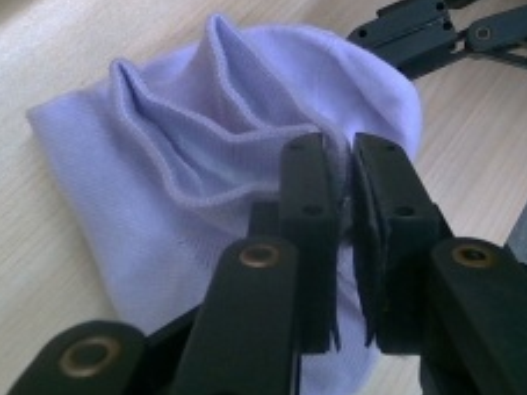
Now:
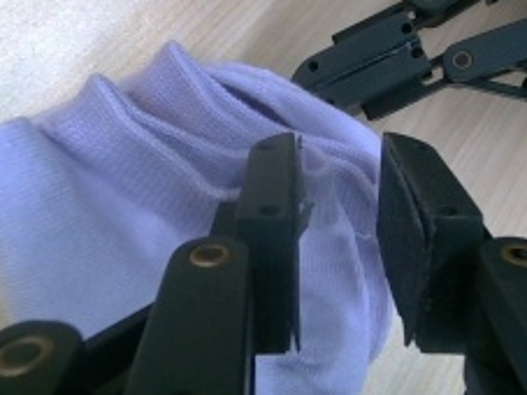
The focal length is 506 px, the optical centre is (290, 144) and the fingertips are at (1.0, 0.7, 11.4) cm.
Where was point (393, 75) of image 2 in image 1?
[427, 43]
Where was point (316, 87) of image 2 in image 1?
[367, 48]
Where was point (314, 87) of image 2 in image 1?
[366, 47]
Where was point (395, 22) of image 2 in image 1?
[431, 1]
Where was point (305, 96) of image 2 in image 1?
[364, 52]
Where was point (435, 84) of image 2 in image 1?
[459, 53]
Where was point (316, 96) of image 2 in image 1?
[372, 53]
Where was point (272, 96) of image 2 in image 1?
[340, 51]
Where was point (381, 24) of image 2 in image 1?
[418, 2]
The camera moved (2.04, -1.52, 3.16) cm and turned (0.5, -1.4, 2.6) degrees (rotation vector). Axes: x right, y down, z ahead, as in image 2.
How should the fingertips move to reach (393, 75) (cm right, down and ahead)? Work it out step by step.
In image 1: (427, 43)
Lens distortion: small
Corrected for the turn = (427, 43) rotated by (-0.5, 1.4, -2.6) degrees = (435, 40)
Parallax in x = 435 − 393 = 42 px
Pixels from centre = 435 − 290 = 145 px
Depth = (focal length × move right − pixels from centre × move ahead) ÷ parallax = (506 × 2.04 − 145 × 3.16) ÷ 42 = (1032.24 − 458.2) ÷ 42 = 574.04 ÷ 42 = 13.7 cm
Right of the camera = (x − centre x) × depth ÷ focal length = (393 − 290) × 13.7 ÷ 506 = 2.8 cm
Down from the camera = (y − centre y) × depth ÷ focal length = (75 − 144) × 13.7 ÷ 506 = -1.9 cm
Offset = (right, down, depth) − fingertips = (2.8, -1.9, 13.7) − (1.0, 0.7, 11.4) = (1.8, -2.6, 2.3) cm
Between the fingers? no
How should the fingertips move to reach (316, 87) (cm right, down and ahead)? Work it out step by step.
In image 1: (367, 48)
Lens distortion: small
Corrected for the turn = (367, 48) rotated by (-0.5, 1.4, -2.6) degrees = (375, 49)
Parallax in x = 375 − 316 = 59 px
Pixels from centre = 375 − 290 = 85 px
Depth = (focal length × move right − pixels from centre × move ahead) ÷ parallax = (506 × 2.04 − 85 × 3.16) ÷ 59 = (1032.24 − 268.6) ÷ 59 = 763.64 ÷ 59 = 12.9 cm
Right of the camera = (x − centre x) × depth ÷ focal length = (316 − 290) × 12.9 ÷ 506 = 0.7 cm
Down from the camera = (y − centre y) × depth ÷ focal length = (87 − 144) × 12.9 ÷ 506 = -1.5 cm
Offset = (right, down, depth) − fingertips = (0.7, -1.5, 12.9) − (1.0, 0.7, 11.4) = (-0.3, -2.2, 1.5) cm
Between the fingers? no
